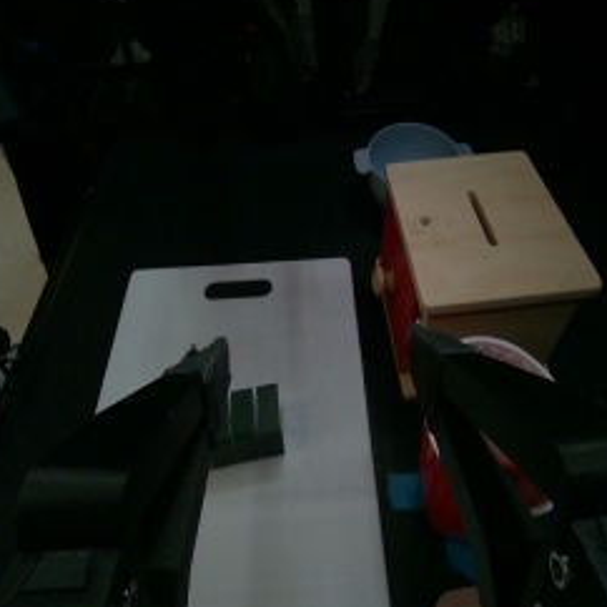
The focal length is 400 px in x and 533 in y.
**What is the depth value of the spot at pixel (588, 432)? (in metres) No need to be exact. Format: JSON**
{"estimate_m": 0.08}

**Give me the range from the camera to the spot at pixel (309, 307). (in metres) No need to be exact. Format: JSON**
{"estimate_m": 0.44}

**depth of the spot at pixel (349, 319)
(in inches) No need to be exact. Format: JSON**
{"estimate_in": 17}

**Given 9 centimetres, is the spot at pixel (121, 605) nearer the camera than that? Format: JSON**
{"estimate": true}

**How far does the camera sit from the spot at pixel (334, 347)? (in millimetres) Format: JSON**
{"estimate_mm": 412}

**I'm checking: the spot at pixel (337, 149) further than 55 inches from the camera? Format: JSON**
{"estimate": false}

